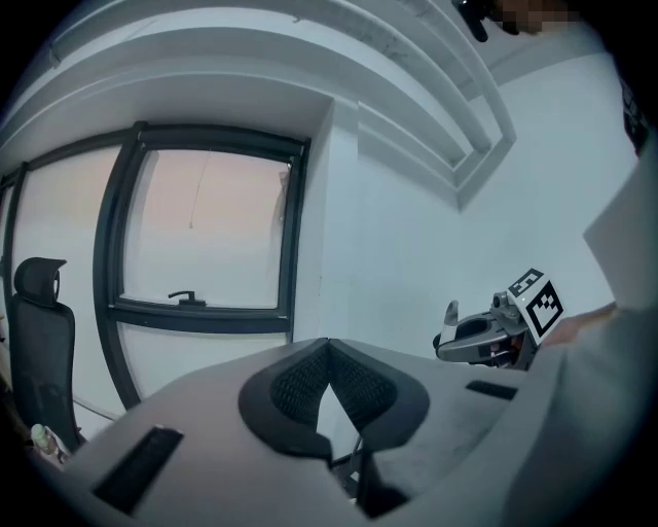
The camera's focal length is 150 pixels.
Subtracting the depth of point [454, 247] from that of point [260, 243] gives -0.17 meters.
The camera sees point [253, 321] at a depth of 0.60 meters.
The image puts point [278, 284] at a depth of 0.69 meters.
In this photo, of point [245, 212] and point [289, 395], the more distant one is point [245, 212].
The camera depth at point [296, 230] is 0.65 meters.
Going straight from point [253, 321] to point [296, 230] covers 0.44 meters.
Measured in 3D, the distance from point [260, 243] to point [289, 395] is 0.68 meters.
